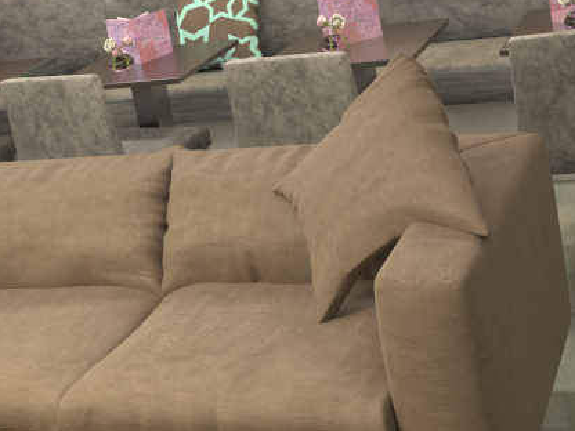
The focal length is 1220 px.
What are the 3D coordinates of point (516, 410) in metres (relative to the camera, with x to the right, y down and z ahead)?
(0.42, 0.35, 2.36)

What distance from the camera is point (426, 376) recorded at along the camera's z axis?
2.22 metres

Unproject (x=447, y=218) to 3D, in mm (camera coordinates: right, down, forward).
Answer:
(298, 4, 2333)

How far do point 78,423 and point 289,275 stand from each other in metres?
0.57

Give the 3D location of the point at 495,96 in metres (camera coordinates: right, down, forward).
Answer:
(0.70, -0.40, 4.16)

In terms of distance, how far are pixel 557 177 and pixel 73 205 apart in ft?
6.46

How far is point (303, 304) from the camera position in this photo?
2.68 m

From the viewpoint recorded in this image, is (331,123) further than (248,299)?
Yes

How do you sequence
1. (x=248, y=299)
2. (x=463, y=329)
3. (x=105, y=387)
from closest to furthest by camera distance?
(x=463, y=329) < (x=105, y=387) < (x=248, y=299)

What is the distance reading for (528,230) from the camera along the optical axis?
256 cm

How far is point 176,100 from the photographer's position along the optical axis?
4.59 metres

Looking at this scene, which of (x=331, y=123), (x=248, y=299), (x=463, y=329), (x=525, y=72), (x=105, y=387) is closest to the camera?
(x=463, y=329)

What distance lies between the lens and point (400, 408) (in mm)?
2276

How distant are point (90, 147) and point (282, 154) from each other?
101cm

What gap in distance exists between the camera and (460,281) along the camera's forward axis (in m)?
2.15

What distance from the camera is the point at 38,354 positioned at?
269 centimetres

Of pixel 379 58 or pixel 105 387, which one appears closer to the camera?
pixel 105 387

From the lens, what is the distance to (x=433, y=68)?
13.8 feet

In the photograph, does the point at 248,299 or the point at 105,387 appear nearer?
the point at 105,387

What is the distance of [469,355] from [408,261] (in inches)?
7.4

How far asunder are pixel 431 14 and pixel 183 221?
1.99 meters

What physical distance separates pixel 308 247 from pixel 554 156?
0.91 meters

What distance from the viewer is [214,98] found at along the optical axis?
14.9ft
